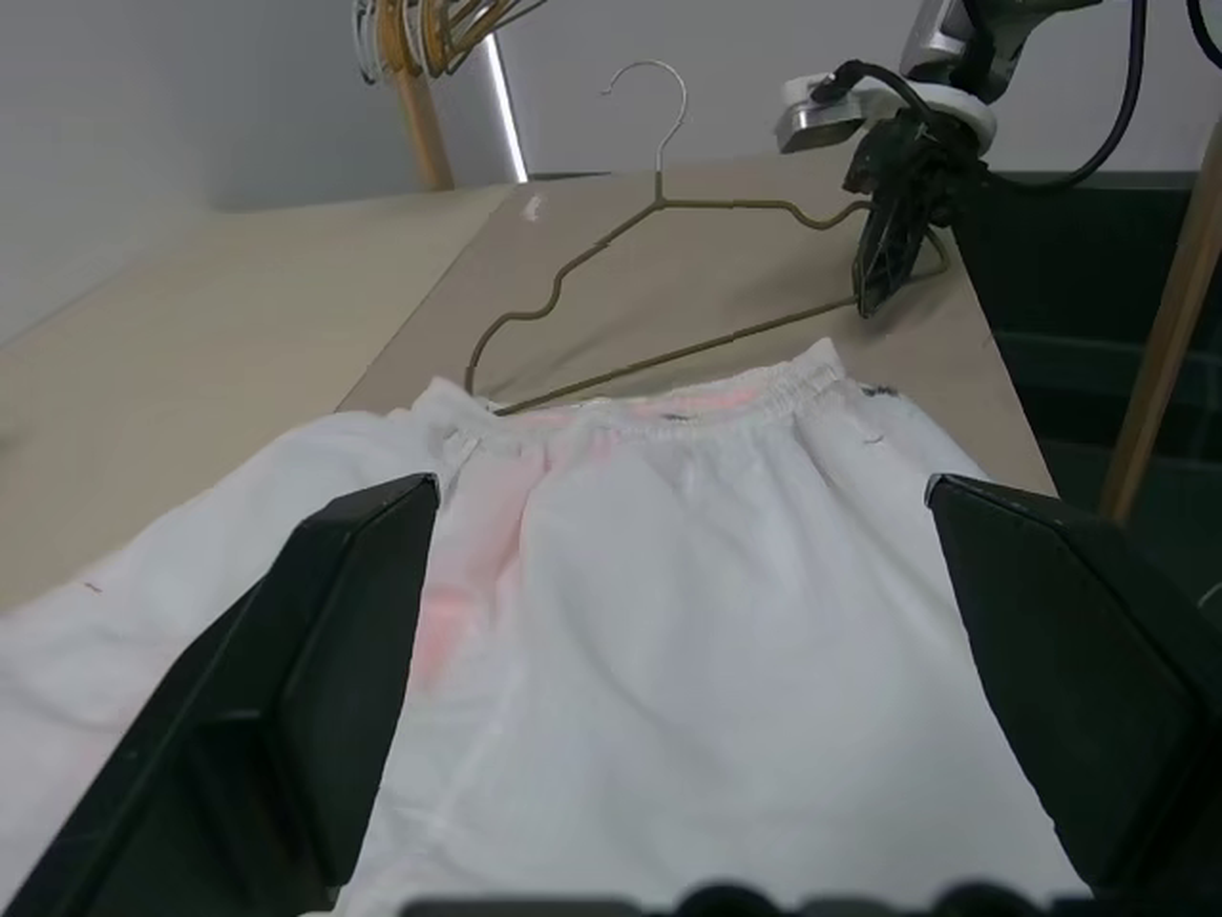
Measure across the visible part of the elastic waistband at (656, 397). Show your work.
Real span ≈ 23.0 cm
Edge pixels: (439, 420), (843, 378)
Apparent span = sqrt((843 - 439)^2 + (420 - 378)^2) = 406 px
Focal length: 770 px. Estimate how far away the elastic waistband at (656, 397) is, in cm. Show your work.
Depth = focal length * real span / apparent span = 770 * 23.0 / 406 = 43.6 cm
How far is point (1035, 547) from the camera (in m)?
0.081
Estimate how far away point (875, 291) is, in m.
0.439
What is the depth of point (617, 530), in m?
0.346
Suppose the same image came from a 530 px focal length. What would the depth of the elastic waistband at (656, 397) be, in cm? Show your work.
Depth = focal length * real span / apparent span = 530 * 23.0 / 406 = 30.0 cm
